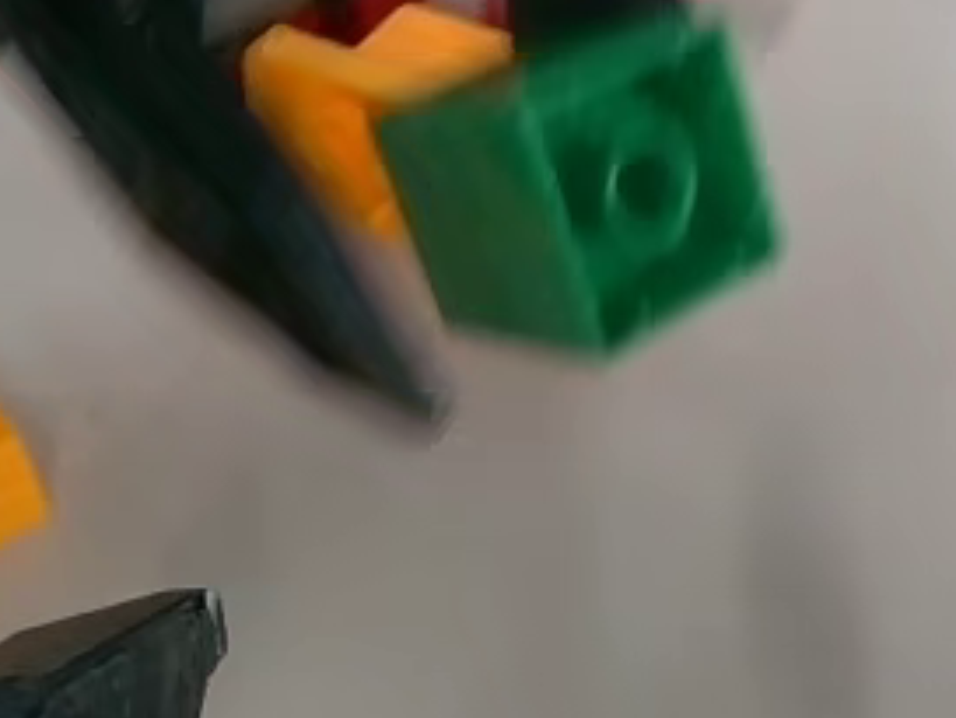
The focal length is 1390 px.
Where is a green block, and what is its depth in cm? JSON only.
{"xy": [579, 190], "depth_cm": 15.9}
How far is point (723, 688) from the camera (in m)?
0.204
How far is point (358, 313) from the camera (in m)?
0.162
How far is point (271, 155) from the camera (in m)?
0.163
